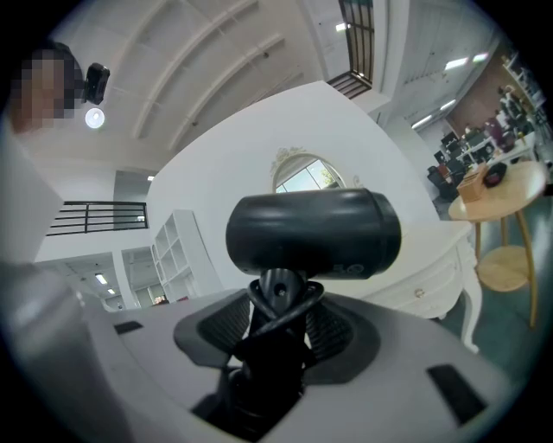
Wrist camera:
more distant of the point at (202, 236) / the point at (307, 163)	The point at (202, 236)
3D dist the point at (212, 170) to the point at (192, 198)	0.5 m
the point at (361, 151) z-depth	0.7 m
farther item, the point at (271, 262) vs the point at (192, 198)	The point at (192, 198)
